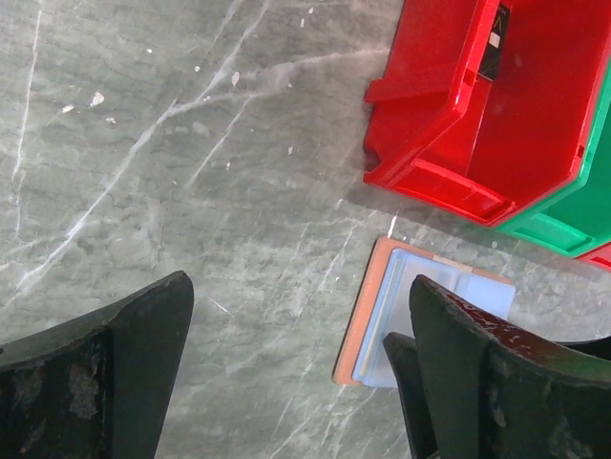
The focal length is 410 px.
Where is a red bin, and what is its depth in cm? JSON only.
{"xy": [475, 141], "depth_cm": 31.4}
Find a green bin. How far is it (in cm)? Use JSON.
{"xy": [601, 206], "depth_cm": 34.1}
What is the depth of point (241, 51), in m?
0.21
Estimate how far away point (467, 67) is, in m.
0.19
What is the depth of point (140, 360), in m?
0.10
